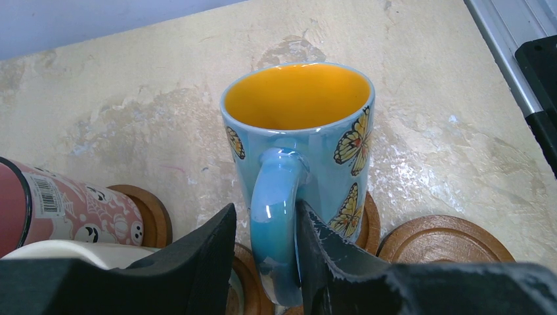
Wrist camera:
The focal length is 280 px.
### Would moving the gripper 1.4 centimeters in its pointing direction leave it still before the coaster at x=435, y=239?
Yes.

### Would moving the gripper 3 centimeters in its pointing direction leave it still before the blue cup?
Yes.

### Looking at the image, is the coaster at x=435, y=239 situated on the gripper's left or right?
Right.

